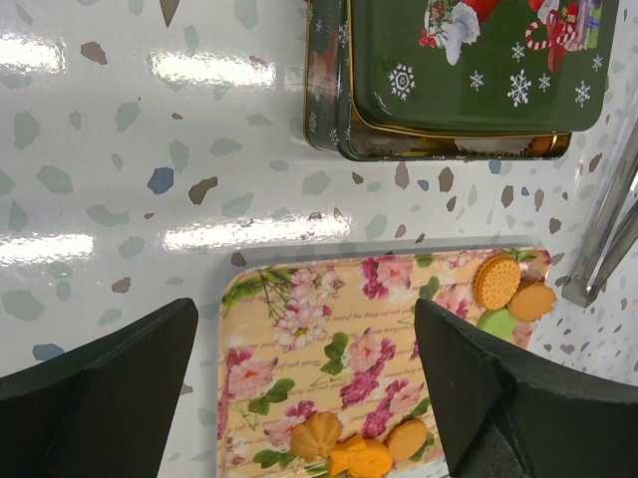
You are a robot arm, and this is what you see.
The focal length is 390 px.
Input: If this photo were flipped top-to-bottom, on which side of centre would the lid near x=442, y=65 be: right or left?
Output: right
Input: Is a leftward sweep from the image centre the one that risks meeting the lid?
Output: no
